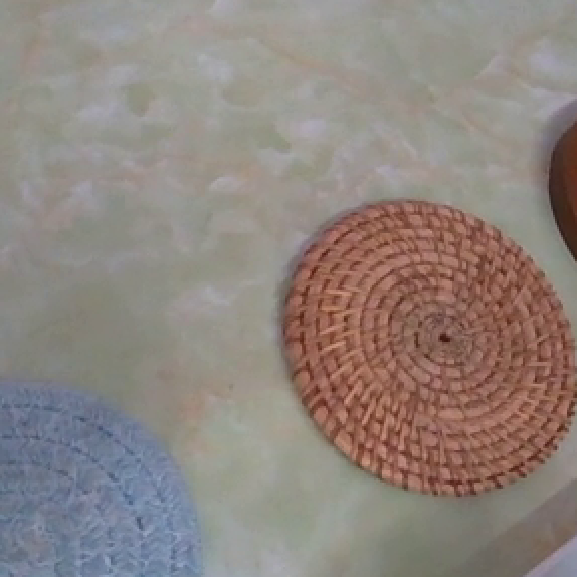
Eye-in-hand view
<question>Seen through the back of a slide of this image, which side holds the blue woven coaster near (x=59, y=509), left or right?</question>
<answer>right</answer>
<question>If this photo were rotated a quarter turn anticlockwise, which part would the blue woven coaster near (x=59, y=509) end up in, bottom or top?</question>
<answer>bottom</answer>
